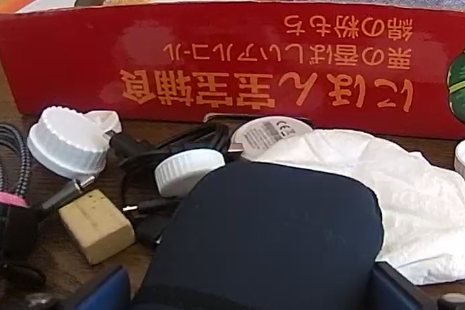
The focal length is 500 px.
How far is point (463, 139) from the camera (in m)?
0.240
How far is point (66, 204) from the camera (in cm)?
20.9
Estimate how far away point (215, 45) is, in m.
0.241
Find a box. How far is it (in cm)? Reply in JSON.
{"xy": [335, 65], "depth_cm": 23.3}
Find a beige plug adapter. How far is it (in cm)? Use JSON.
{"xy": [99, 227], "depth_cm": 19.1}
